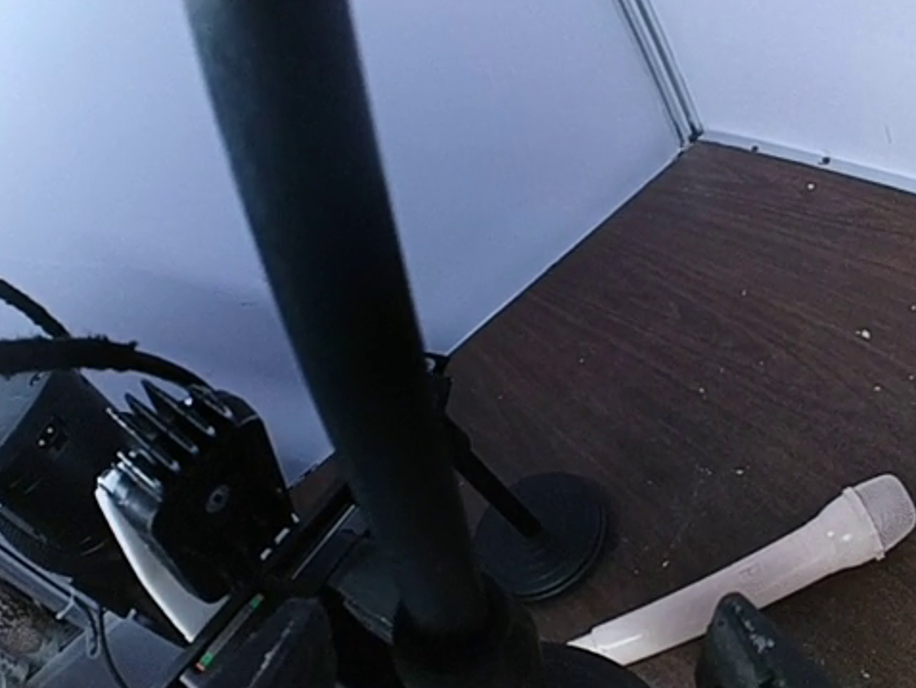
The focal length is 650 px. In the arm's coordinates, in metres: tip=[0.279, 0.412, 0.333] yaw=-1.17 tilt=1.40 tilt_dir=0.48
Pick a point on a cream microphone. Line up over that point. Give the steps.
Cream microphone: pixel (867, 520)
Where the gripper would land: (514, 633)
Gap right in the picture: about 0.094 m
Gap up in the picture: about 0.139 m
Picture right, in the arm's axes = (cos(yaw), sin(yaw)) = (cos(-1.17), sin(-1.17)) = (0.390, -0.921)
Picture up, in the arm's axes = (-sin(yaw), cos(yaw)) = (0.921, 0.390)
Move = gap right * picture right + gap up * picture up = 0.094 * (0.390, -0.921) + 0.139 * (0.921, 0.390) = (0.165, -0.032) m
Target = tip + move = (0.279, 0.412) + (0.165, -0.032) = (0.444, 0.380) m
Distance to move = sqrt(0.165^2 + (-0.032)^2) = 0.168 m
Lined up before moving (within 0.02 m)? 0.168 >= 0.02, so no
